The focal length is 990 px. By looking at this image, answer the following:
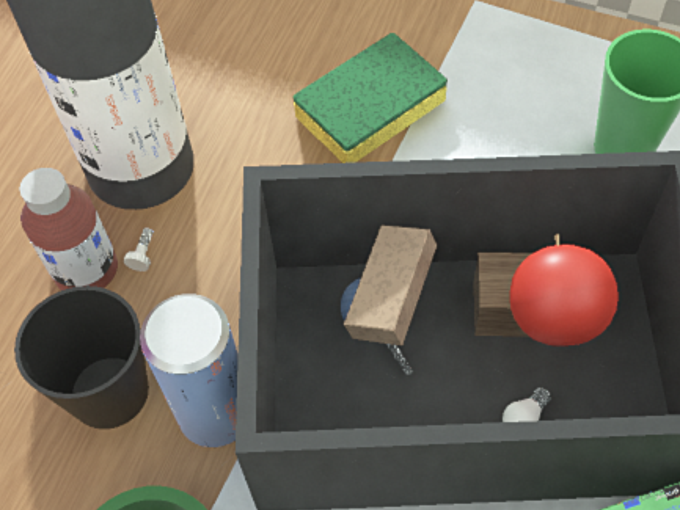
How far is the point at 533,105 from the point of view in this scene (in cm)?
83.6

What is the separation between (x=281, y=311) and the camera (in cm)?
74.1

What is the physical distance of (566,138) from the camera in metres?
0.817

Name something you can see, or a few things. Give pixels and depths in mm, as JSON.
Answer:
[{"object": "cup", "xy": [647, 76], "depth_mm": 773}, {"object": "sponge", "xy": [369, 98], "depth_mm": 811}, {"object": "can", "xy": [195, 366], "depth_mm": 579}]

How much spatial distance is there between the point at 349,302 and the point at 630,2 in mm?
584

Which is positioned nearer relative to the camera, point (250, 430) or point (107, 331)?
point (250, 430)

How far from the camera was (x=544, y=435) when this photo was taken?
561 millimetres

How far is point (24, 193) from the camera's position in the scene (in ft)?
2.209

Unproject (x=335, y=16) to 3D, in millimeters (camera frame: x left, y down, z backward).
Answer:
(4, -215, -897)

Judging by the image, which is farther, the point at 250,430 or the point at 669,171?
the point at 669,171

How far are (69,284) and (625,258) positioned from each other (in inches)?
16.57

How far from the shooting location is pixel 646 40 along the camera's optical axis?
74.6 cm

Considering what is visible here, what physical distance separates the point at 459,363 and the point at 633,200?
17.0cm

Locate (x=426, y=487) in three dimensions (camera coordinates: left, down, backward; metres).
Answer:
(-0.055, 0.149, -0.630)

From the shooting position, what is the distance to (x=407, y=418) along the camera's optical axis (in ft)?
2.276

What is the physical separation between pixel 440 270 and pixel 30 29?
334mm

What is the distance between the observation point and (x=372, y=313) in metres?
0.647
